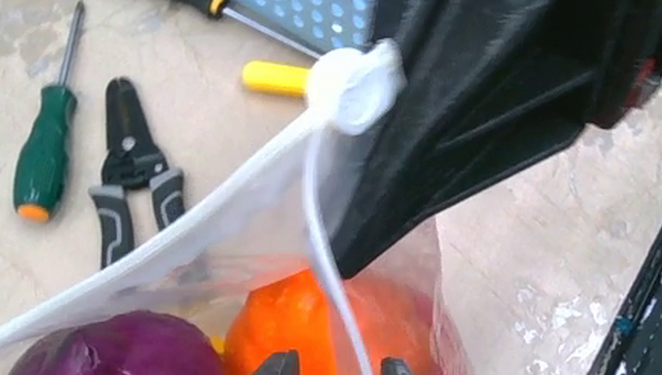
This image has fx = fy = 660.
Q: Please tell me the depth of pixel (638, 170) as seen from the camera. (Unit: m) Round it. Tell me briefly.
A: Roughly 0.41 m from the viewpoint.
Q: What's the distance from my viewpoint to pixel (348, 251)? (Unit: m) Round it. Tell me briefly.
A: It's roughly 0.16 m from the lens.
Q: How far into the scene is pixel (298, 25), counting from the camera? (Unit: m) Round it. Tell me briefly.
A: Close to 0.43 m.
